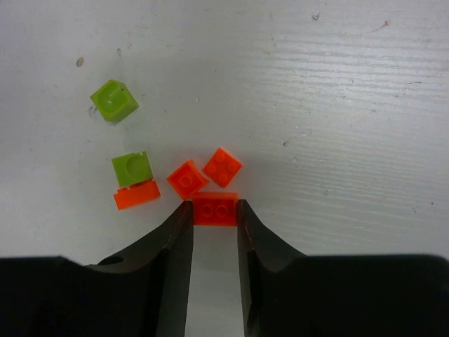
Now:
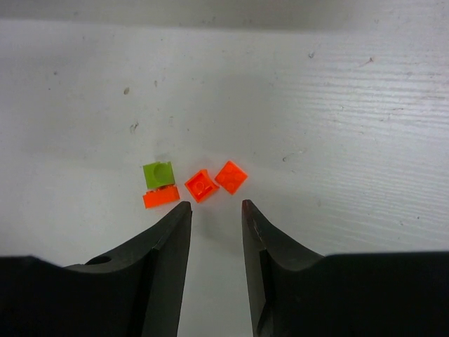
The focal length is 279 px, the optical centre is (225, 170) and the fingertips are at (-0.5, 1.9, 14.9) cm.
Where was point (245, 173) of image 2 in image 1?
[240, 162]
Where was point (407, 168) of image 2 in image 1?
[423, 149]
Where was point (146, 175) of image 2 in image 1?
[117, 170]
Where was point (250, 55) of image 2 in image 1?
[240, 15]
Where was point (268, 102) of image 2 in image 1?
[264, 76]
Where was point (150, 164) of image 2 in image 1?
[121, 157]
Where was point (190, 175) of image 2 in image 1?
[174, 168]
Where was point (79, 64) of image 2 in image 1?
[8, 24]
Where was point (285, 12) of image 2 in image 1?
out of view
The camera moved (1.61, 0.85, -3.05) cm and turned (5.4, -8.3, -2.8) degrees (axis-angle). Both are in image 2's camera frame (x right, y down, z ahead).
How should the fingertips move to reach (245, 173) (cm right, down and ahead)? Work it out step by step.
In image 1: (240, 162)
Lens distortion: small
With the camera's turn undone = (240, 162) rotated by (-5.4, 8.3, 2.8) degrees = (281, 190)
Shift in x = 281 - 245 = 36 px
Pixels from centre = 281 - 225 = 56 px
Depth = (focal length · move right - pixels from centre · move ahead) / shift = (279 · 1.61 - 56 · (-3.05)) / 36 = (449.19 - (-170.8)) / 36 = 619.99 / 36 = 17.2 cm
Right of the camera = (x - centre x) · depth / focal length = (245 - 225) · 17.2 / 279 = 1.2 cm
Down from the camera = (y - centre y) · depth / focal length = (173 - 170) · 17.2 / 279 = 0.2 cm
Offset = (right, down, depth) - fingertips = (1.2, 0.2, 17.2) - (-0.5, 1.9, 14.9) = (1.7, -1.7, 2.3) cm
Is that point where the fingertips would close? no
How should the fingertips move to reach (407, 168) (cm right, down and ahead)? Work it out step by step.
In image 1: (423, 149)
Lens distortion: small
With the camera's turn undone = (423, 149) rotated by (-5.4, 8.3, 2.8) degrees = (491, 186)
Shift in x = 491 - 407 = 84 px
Pixels from centre = 491 - 225 = 266 px
Depth = (focal length · move right - pixels from centre · move ahead) / shift = (279 · 1.61 - 266 · (-3.05)) / 84 = (449.19 - (-811.3)) / 84 = 1260.49 / 84 = 15.0 cm
Right of the camera = (x - centre x) · depth / focal length = (407 - 225) · 15.0 / 279 = 9.8 cm
Down from the camera = (y - centre y) · depth / focal length = (168 - 170) · 15.0 / 279 = -0.1 cm
Offset = (right, down, depth) - fingertips = (9.8, -0.1, 15.0) - (-0.5, 1.9, 14.9) = (10.3, -2.0, 0.1) cm
Is that point where the fingertips would close? no
